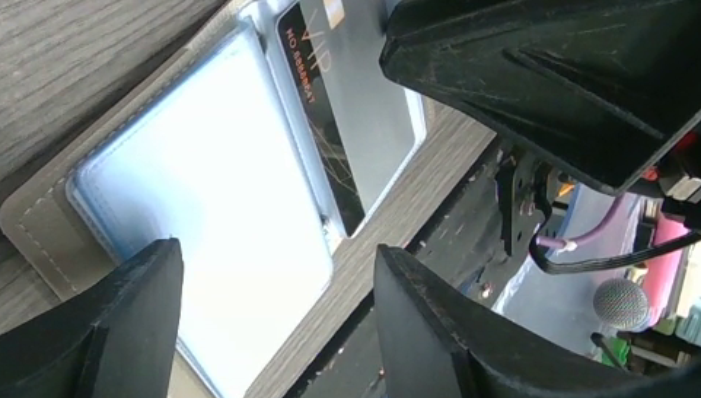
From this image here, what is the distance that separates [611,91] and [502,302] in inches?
9.92

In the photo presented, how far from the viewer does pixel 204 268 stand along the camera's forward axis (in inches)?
6.61

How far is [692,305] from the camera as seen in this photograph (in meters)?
1.370

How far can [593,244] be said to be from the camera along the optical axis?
1.999 feet

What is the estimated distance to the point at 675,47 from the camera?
175 millimetres

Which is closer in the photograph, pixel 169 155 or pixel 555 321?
pixel 169 155

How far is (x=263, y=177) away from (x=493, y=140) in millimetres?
201

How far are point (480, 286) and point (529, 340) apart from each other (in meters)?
0.283

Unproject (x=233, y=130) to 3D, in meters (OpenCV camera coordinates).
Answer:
(-0.031, -0.018, 0.163)

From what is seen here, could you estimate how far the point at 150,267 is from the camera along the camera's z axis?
0.393 ft

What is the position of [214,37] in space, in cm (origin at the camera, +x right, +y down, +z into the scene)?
(-3.5, -4.1, 15.7)

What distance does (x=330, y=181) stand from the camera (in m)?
0.212

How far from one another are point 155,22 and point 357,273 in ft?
0.467

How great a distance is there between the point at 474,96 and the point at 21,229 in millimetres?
131

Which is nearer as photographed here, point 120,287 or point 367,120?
point 120,287

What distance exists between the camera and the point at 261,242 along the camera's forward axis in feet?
0.605

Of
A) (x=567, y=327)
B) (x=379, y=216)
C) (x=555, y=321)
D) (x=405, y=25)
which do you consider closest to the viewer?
(x=405, y=25)

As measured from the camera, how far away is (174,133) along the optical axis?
0.483ft

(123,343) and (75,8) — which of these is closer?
(123,343)

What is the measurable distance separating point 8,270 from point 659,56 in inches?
6.76

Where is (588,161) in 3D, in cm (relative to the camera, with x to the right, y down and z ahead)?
(7.0, -1.1, 19.6)

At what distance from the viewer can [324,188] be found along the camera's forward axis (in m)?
0.210

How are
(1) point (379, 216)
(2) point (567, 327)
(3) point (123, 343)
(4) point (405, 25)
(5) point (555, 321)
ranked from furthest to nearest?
(2) point (567, 327), (5) point (555, 321), (1) point (379, 216), (4) point (405, 25), (3) point (123, 343)
